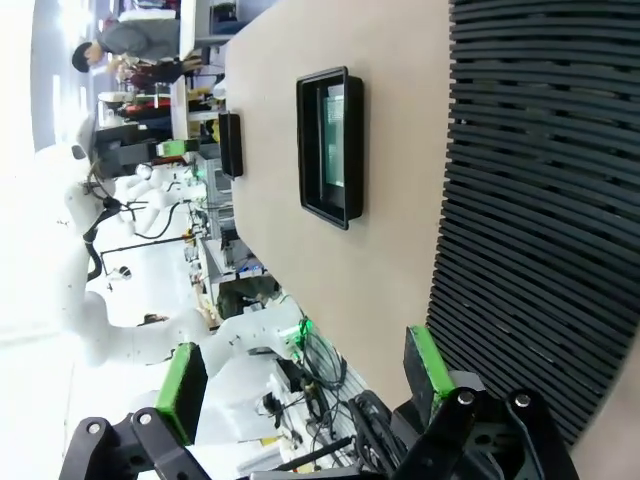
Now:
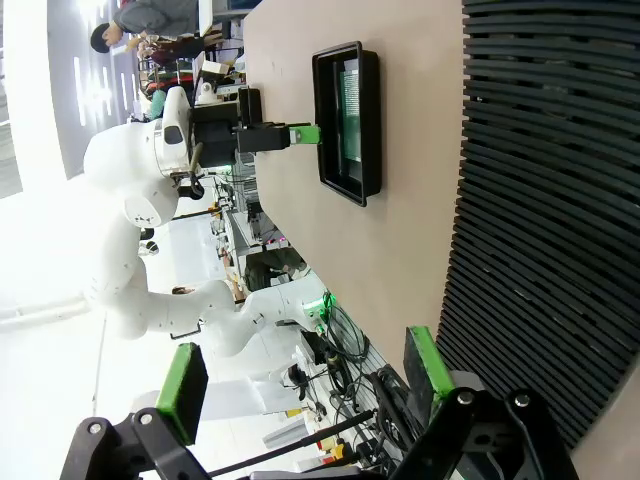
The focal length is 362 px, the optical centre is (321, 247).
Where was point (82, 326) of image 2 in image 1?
[53, 350]
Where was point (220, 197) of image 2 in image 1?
[194, 224]
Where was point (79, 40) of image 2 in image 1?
[61, 57]
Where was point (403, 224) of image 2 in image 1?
[385, 247]
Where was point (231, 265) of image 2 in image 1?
[204, 292]
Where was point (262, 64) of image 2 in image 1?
[243, 90]
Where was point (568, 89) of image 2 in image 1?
[550, 110]
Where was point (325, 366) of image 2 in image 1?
[301, 394]
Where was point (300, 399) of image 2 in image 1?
[275, 427]
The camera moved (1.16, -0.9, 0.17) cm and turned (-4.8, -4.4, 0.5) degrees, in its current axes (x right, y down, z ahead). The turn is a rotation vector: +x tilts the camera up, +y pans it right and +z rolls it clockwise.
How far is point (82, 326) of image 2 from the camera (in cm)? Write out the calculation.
Match in image 1: (53, 350)
Lens distortion: too large to triangulate
Depth ≈ 345.5 cm
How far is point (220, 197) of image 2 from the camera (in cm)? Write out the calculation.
Match in image 1: (194, 224)
Lens distortion: small
With the camera's turn undone = (194, 224) rotated by (4.8, 4.4, -0.5) degrees = (223, 195)
Parallax in x = 223 - 220 = 3 px, too small to triangulate
Depth ≈ 283.7 cm
